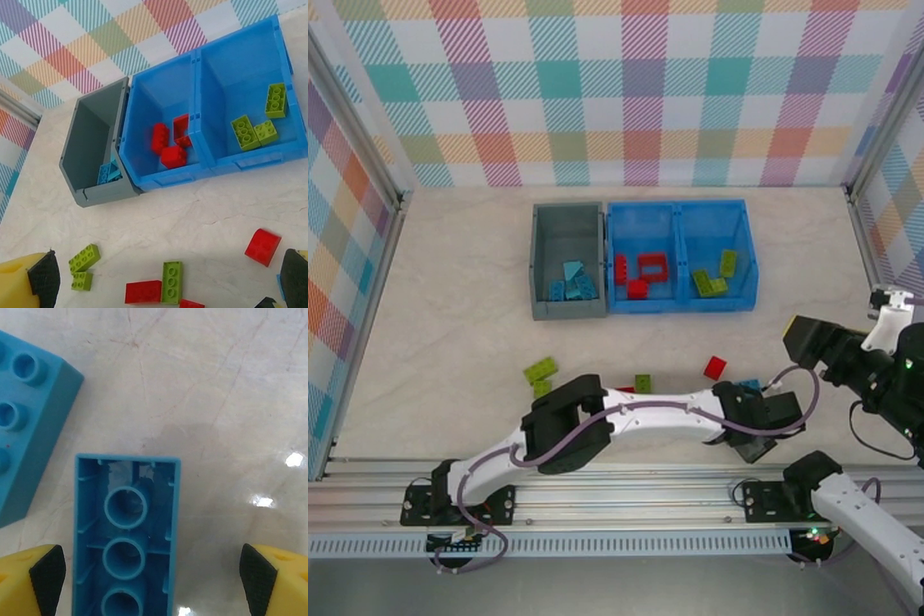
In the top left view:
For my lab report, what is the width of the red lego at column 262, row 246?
3.6 centimetres

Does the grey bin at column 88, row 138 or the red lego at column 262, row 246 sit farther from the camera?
the grey bin

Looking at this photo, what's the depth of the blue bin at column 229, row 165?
47.6 centimetres

